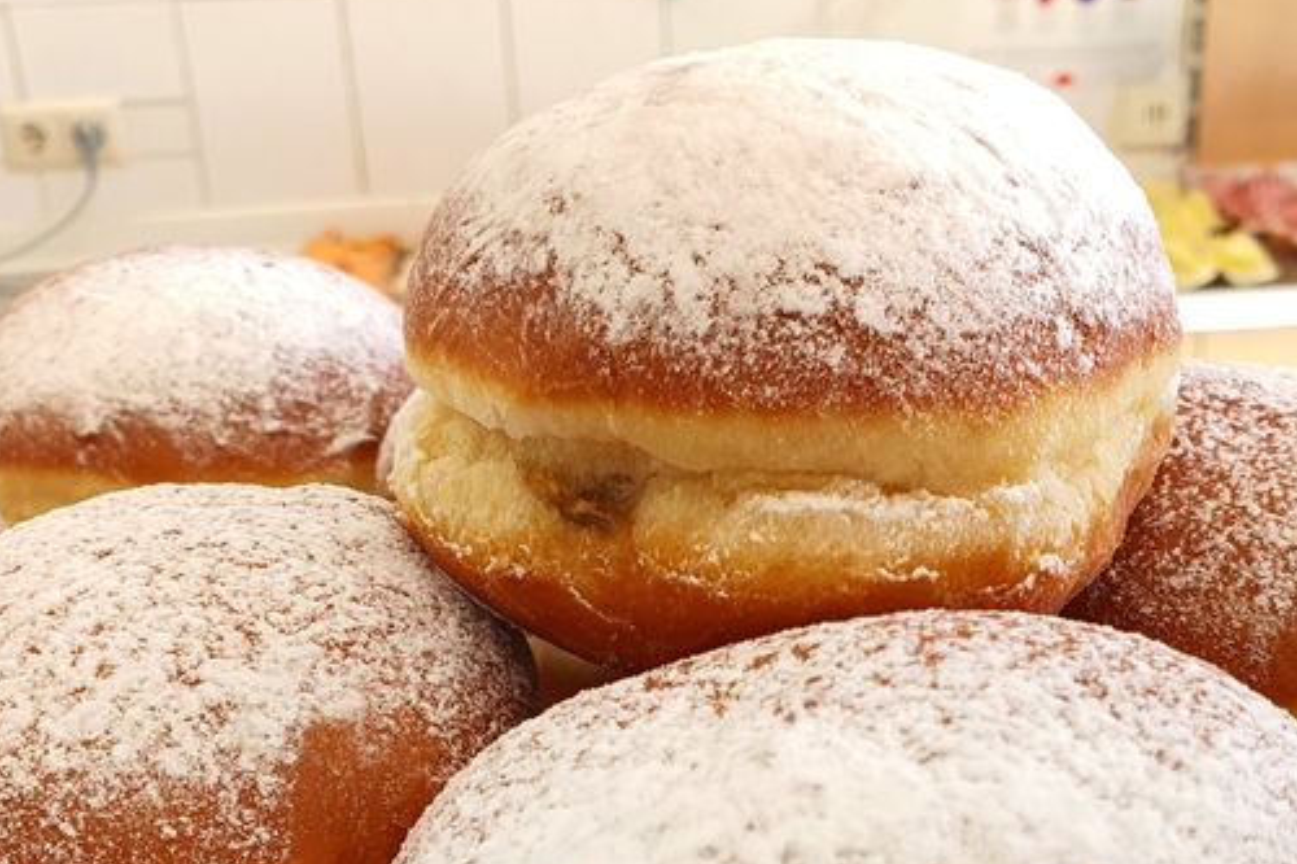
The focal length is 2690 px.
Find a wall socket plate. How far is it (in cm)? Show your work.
Location: (55, 133)
Edges: (1, 136), (123, 128)
Span in the image = sqrt((123 - 1)^2 + (136 - 128)^2) = 122 px
Actual span ≈ 14.0 cm
Distance = focal length * actual span / span in the image = 2690 * 14.0 / 122 = 308.7 cm
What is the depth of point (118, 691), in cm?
140.3
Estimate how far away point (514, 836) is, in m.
1.299
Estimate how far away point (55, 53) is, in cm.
305.0
